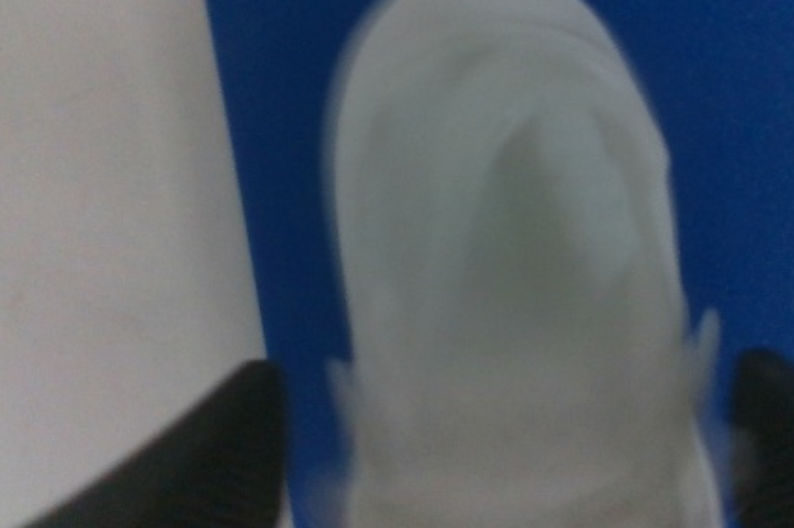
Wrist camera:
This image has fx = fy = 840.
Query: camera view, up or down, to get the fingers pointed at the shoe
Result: up
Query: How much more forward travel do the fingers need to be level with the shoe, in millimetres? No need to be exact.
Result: around 27 mm
